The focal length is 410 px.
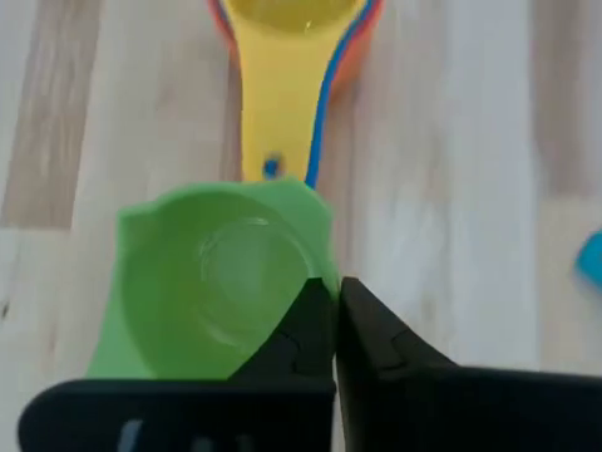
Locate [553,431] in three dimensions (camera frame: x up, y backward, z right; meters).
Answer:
(-0.017, -0.035, 0.021)

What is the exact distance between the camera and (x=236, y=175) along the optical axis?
229mm

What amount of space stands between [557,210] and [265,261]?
0.562 feet

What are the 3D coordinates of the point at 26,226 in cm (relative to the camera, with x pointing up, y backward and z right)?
(0.0, -22.2, -15.7)

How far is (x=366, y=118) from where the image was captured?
232 mm

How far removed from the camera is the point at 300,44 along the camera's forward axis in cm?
17.6

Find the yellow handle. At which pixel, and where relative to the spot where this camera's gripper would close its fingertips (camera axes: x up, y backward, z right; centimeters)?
(276,106), offset (7.1, -6.5, -1.5)

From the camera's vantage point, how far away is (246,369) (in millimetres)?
61

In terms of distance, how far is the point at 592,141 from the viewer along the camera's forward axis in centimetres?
22.3

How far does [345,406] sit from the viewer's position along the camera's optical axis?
8.3 cm

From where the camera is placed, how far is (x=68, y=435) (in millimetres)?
33

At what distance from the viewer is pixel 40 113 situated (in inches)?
9.46

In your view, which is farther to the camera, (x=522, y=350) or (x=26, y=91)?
(x=26, y=91)

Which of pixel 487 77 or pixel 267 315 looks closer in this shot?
pixel 267 315

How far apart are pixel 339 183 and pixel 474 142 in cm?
7.7

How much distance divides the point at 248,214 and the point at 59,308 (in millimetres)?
152

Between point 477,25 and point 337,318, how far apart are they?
223 millimetres

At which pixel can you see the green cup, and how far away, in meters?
[210,295], 0.130 meters
